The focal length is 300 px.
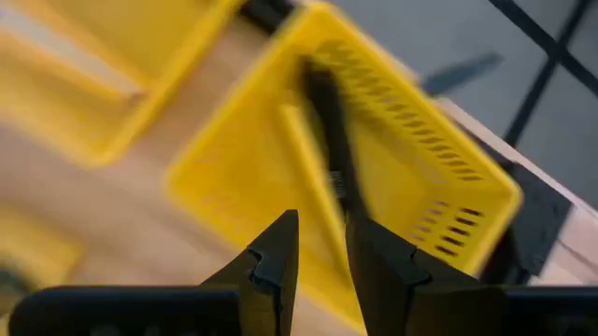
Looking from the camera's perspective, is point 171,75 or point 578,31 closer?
point 171,75

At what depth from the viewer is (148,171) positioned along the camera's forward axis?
180 millimetres

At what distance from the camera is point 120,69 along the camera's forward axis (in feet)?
0.539

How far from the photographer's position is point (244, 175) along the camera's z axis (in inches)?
7.39

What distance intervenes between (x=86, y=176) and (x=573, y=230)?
1.145 ft

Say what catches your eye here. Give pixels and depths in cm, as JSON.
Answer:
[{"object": "thin dark pen", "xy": [334, 121], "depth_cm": 17.9}]

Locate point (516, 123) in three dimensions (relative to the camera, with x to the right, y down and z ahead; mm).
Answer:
(865, -186, 1197)

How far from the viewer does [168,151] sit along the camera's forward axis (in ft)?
0.597

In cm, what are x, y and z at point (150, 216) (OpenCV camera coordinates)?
(-8.7, 2.7, 18.0)

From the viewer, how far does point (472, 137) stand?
211mm

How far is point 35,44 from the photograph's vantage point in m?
0.158

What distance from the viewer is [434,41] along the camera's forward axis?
1113mm

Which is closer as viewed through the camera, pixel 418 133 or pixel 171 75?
pixel 171 75

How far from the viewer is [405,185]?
0.210m

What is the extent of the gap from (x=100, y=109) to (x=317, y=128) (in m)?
0.123

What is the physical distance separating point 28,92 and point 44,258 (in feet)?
0.287

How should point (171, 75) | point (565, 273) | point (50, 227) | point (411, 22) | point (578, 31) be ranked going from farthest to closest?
point (578, 31), point (411, 22), point (565, 273), point (50, 227), point (171, 75)

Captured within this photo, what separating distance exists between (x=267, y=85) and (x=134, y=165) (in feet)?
0.303
